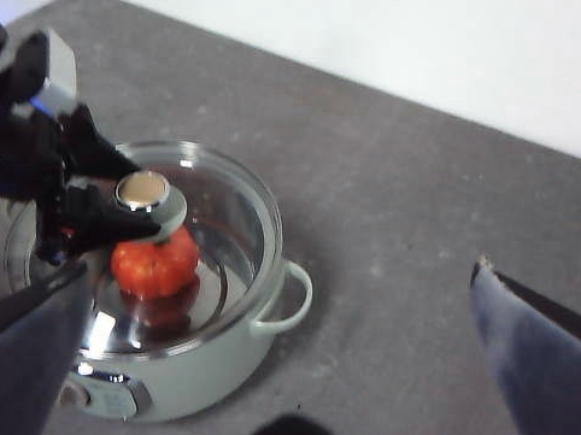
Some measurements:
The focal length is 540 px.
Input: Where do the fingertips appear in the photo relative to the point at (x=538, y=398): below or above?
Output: The fingertips appear above the point at (x=538, y=398) in the photo.
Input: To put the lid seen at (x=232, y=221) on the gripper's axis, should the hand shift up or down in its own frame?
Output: To aim directly at the lid seen at (x=232, y=221), the end effector must shift, in its own frame, down.
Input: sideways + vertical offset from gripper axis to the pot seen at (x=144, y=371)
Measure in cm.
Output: To center the pot seen at (x=144, y=371) on the tool axis, the gripper moves 10.4 cm left and 21.7 cm down.
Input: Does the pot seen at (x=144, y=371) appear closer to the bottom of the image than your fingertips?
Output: Yes.
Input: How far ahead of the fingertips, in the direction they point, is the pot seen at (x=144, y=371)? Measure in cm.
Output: About 21.3 cm along the axis.
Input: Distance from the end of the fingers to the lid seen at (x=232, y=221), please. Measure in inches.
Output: Around 17.1 in to the lid seen at (x=232, y=221).
